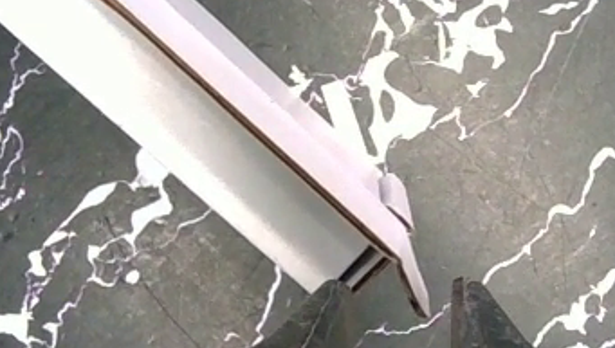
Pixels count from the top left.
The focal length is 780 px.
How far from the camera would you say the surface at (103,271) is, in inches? ~9.9 inches
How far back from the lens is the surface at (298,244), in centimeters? ~16.7 centimeters
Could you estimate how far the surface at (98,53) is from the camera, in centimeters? ~16.5 centimeters
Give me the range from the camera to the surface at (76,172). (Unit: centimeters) ~25.1 centimeters
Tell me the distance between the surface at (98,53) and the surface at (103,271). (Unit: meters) ~0.105 meters
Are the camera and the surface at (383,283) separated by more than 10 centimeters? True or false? True
